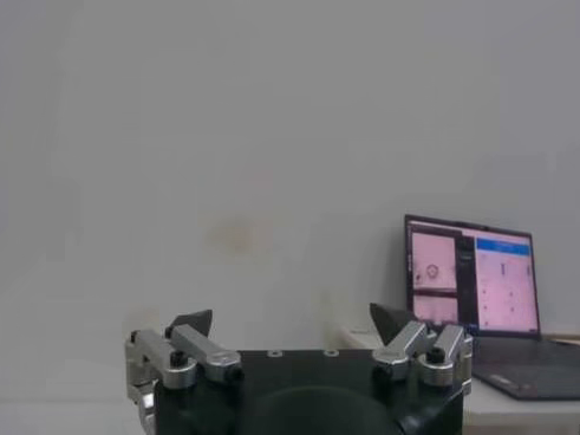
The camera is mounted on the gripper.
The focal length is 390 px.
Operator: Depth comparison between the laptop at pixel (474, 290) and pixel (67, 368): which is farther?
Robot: the laptop at pixel (474, 290)
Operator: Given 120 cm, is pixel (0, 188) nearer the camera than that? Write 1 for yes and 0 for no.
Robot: 1
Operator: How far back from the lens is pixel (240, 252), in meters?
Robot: 0.748 m
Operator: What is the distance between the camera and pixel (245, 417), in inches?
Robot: 5.0 in
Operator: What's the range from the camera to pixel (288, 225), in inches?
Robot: 30.6 in
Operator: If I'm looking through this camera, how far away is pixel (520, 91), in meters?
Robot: 0.955 m
